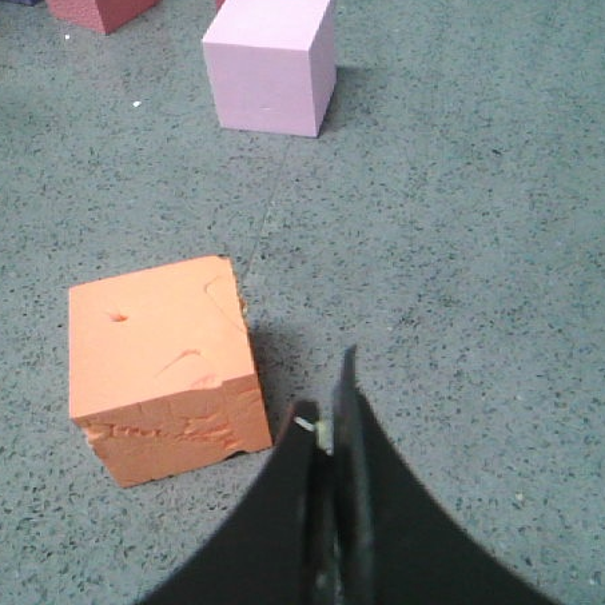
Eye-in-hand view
Query: What does the block at (167,401) measure across? Measure in m.
Result: 0.062
Query: How far off is the block at (167,401) from whoever took this picture? Measure in m.
Result: 0.228
